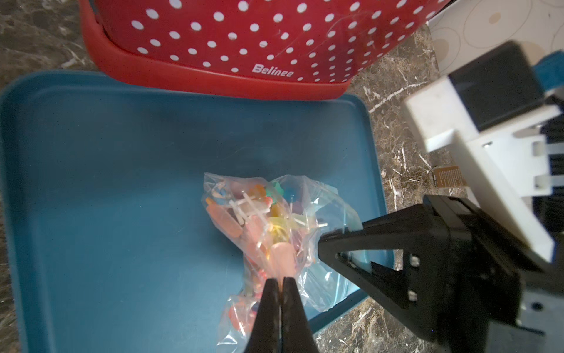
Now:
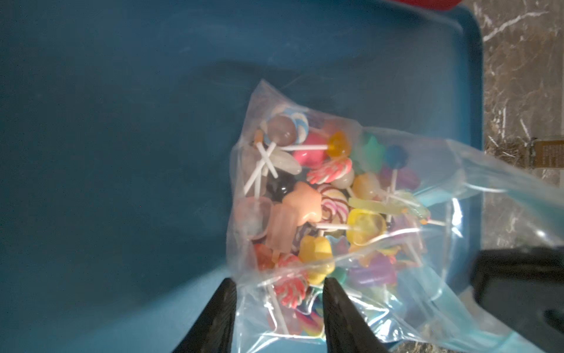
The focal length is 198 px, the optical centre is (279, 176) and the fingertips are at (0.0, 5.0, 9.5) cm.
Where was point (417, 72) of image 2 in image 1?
[324, 134]
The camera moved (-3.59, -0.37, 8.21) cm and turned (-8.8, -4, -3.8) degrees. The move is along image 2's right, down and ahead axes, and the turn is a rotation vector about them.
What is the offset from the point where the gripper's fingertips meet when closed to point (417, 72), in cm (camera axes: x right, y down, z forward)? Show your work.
Same point in image 1: (324, 134)
Lens distortion: small
With the camera's turn undone = (324, 134) rotated by (8.8, 4, 3.8) degrees = (345, 104)
Shift in x = 345 − 417 = -72 px
Pixels from centre = 345 − 279 = 66 px
Depth = (focal length × move right − pixels from centre × move ahead) / shift = (198 × (-3.59) − 66 × 8.21) / (-72) = (-710.82 − 541.86) / (-72) = -1252.68 / (-72) = 17.4 cm
Right of the camera ≈ 12.3 cm
Down from the camera ≈ -8.6 cm
From the fingertips = (right, down, depth) − fingertips = (12.3, -8.6, 17.4) − (0.0, 5.0, 9.5) = (12.3, -13.6, 7.9) cm
If I closed now, would that point be between the fingertips? no
